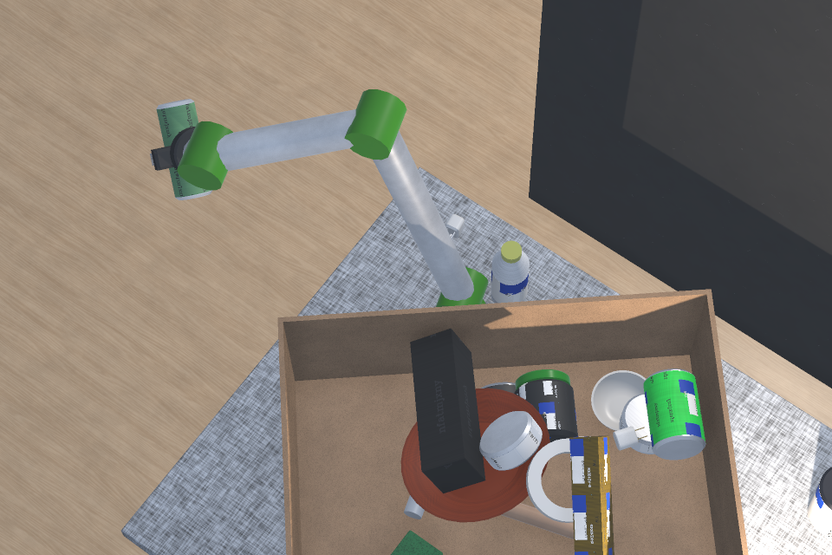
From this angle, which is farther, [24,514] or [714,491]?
[24,514]

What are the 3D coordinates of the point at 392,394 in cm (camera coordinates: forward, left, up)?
(285.9, 3.5, -17.2)

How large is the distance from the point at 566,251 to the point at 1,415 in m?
1.099

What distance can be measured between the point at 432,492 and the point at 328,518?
0.602 feet

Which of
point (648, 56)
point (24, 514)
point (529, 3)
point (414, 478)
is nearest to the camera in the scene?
point (414, 478)

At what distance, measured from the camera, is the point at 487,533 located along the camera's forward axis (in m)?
2.766

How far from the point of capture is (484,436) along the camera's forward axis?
8.757 ft

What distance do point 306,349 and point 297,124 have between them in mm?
435

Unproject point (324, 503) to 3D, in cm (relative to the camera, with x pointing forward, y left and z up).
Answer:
(279.0, 13.1, -32.4)

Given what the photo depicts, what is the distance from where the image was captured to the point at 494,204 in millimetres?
3740

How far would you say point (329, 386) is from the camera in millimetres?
2866

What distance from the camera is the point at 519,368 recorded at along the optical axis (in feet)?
9.423

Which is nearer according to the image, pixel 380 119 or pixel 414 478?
pixel 380 119

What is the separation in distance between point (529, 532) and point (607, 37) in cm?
82.2

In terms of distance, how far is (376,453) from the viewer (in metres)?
2.821

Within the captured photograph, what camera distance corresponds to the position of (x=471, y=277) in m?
2.803

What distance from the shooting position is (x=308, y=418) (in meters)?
2.845
